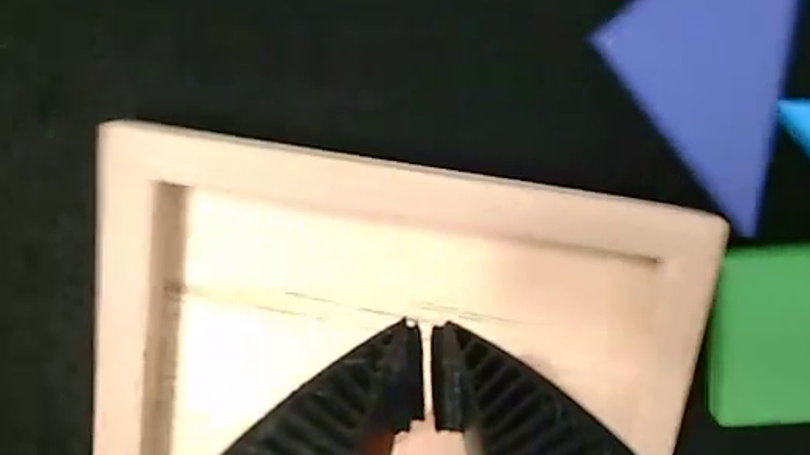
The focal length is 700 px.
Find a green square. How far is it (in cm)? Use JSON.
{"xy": [809, 316], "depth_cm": 14.3}
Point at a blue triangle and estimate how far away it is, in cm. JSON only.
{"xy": [697, 48], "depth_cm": 13.6}
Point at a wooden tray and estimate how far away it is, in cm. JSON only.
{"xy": [254, 260], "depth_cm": 15.0}
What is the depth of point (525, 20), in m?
0.138
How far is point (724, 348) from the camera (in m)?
0.146
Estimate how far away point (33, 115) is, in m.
0.148
